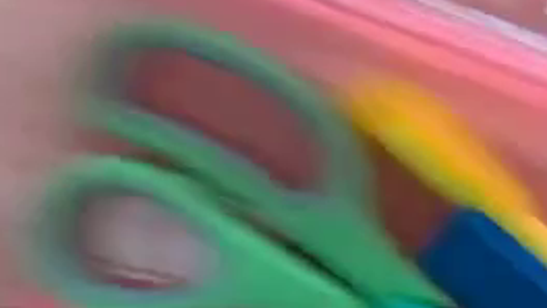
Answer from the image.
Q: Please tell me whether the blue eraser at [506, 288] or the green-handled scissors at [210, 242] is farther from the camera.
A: the green-handled scissors
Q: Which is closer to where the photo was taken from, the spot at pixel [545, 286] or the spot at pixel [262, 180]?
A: the spot at pixel [545, 286]
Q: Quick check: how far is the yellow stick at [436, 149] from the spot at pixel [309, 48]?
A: ~1.6 in
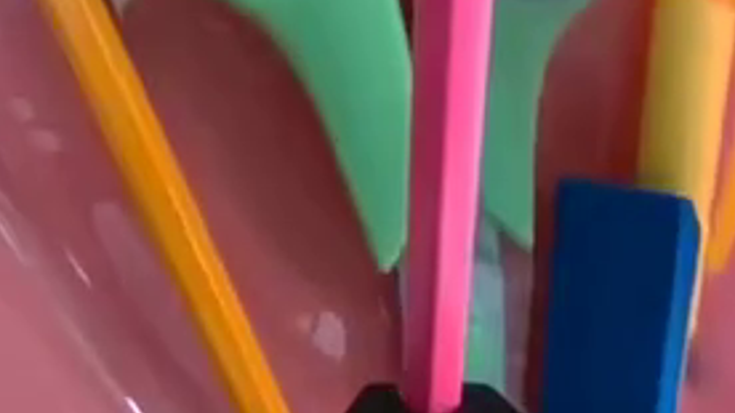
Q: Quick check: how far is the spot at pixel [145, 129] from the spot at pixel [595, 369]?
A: ~3.0 in
